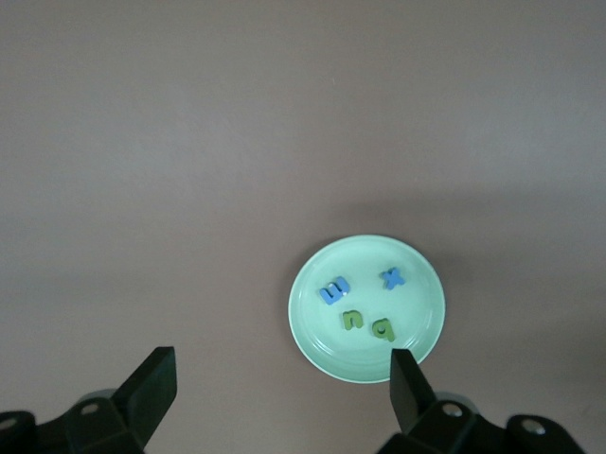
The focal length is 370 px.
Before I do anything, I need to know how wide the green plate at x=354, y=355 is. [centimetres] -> 20.0 cm
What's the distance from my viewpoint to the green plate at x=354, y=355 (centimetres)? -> 50.4 cm
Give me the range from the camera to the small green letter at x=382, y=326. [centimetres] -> 49.5 cm
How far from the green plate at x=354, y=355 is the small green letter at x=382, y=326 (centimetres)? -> 5.6 cm
